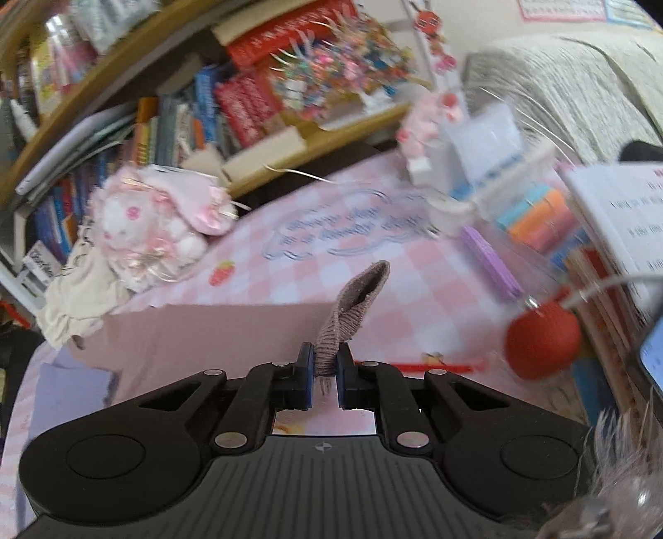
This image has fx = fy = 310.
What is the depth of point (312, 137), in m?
0.437
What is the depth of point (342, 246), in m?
0.306
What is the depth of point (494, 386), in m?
0.158
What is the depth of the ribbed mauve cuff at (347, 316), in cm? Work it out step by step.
Physical size ≈ 1.7 cm
Edges: (333, 308), (361, 324)
Size in pixels = √((361 - 333)² + (324 - 308)²) = 32 px
Depth = focal length × physical size / size in pixels = 310 × 1.7 / 32 = 16.5 cm
